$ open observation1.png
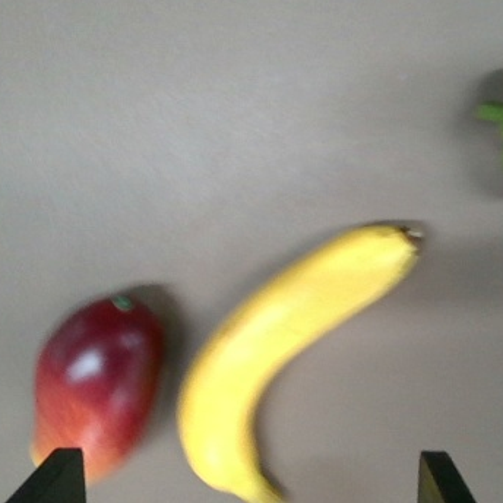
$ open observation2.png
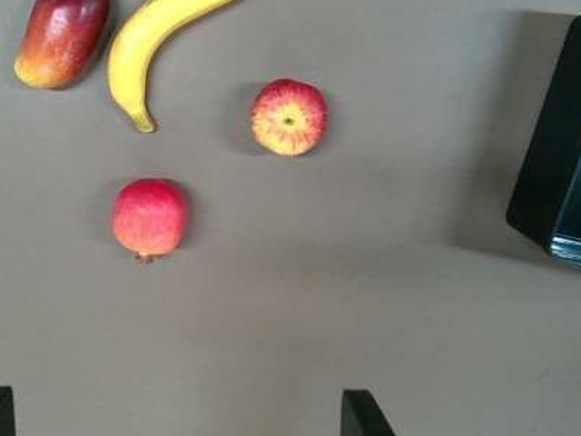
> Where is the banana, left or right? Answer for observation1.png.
Right
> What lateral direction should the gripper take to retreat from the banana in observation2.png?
Right
